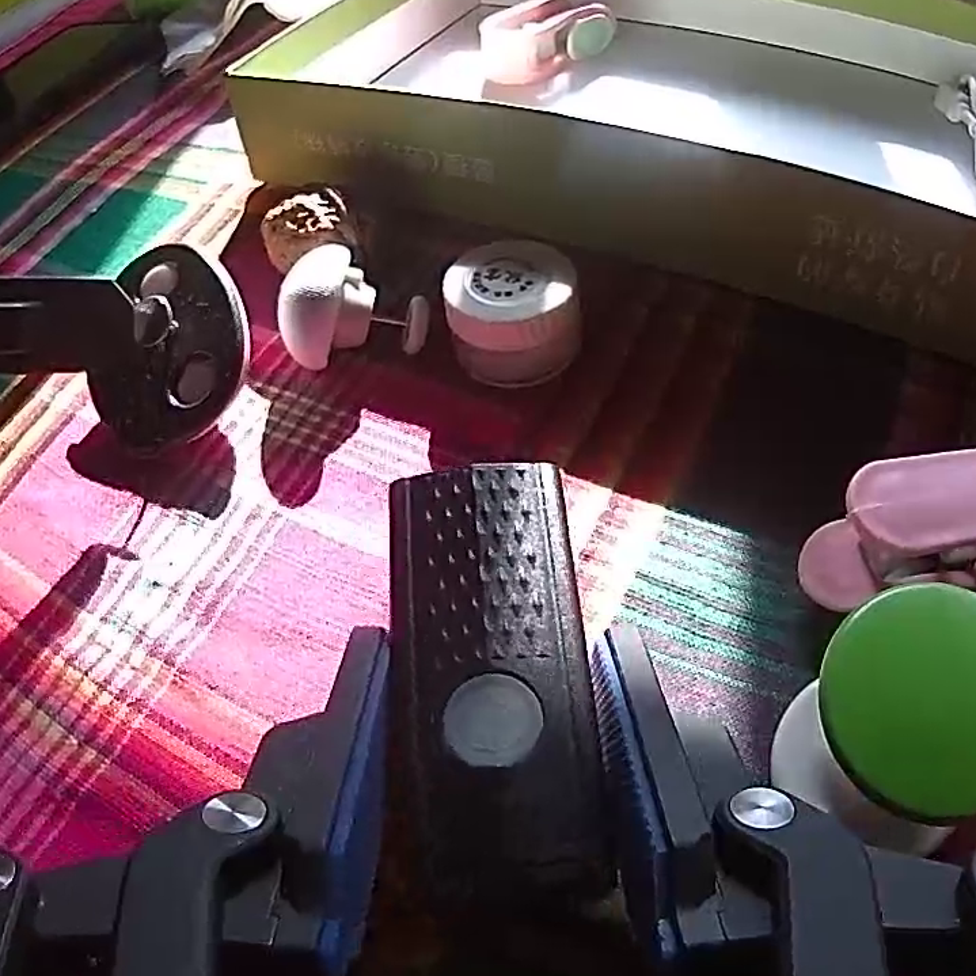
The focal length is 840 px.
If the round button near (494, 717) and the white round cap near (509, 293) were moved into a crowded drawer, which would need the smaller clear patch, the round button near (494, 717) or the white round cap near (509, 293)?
The round button
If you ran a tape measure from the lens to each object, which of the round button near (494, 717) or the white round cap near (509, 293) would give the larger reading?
The white round cap
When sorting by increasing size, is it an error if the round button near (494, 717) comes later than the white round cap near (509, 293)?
Yes
